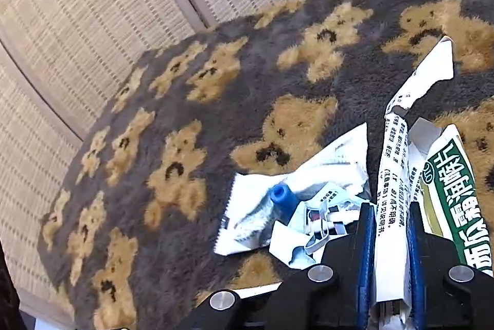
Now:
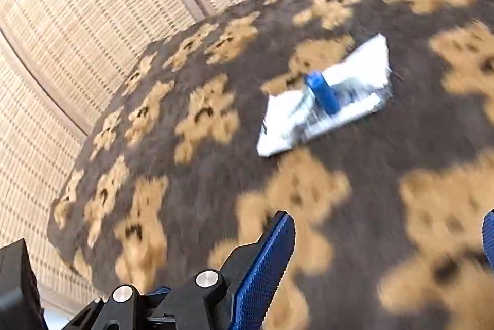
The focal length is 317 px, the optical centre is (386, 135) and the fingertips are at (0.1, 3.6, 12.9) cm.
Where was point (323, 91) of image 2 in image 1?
[284, 203]
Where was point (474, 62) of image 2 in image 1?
[480, 168]
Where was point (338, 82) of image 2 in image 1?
[305, 187]
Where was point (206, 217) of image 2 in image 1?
[170, 302]
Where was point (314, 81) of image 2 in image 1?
[275, 192]
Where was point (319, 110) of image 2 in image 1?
[280, 220]
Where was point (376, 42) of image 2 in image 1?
[355, 133]
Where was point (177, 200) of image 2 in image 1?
[145, 272]
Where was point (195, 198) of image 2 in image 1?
[160, 277]
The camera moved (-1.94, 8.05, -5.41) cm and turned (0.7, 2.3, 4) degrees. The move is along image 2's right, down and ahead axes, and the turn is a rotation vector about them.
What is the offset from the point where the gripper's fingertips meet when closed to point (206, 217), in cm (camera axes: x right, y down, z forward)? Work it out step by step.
Match in image 1: (170, 302)
Lens distortion: too large to triangulate
Depth by eye: about 23.0 cm
Right of the camera: about -15.2 cm
Down from the camera: about 6.9 cm
From the fingertips = (right, down, depth) - fingertips = (-15.2, 6.9, 23.0) - (0.1, 3.6, 12.9) = (-15.3, 3.3, 10.1) cm
Would the fingertips close on that exact spot? no
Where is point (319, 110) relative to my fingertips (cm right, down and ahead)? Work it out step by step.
Match in image 1: (280, 220)
Lens distortion: small
With the camera's turn undone = (280, 220) rotated by (-0.7, -2.3, -4) degrees = (272, 233)
Disparity in y = 233 - 110 = 123 px
Pixels from centre = 233 - 135 = 98 px
Depth = (focal length * move down - pixels from centre * move ahead) / disparity = (317 * 8.05 - 98 * (-5.41)) / 123 = (2551.85 - (-530.18)) / 123 = 3082.03 / 123 = 25.1 cm
Right of the camera: about -5.4 cm
Down from the camera: about -2.1 cm
From the fingertips = (right, down, depth) - fingertips = (-5.4, -2.1, 25.1) - (0.1, 3.6, 12.9) = (-5.5, -5.7, 12.2) cm
Would the fingertips close on that exact spot? no
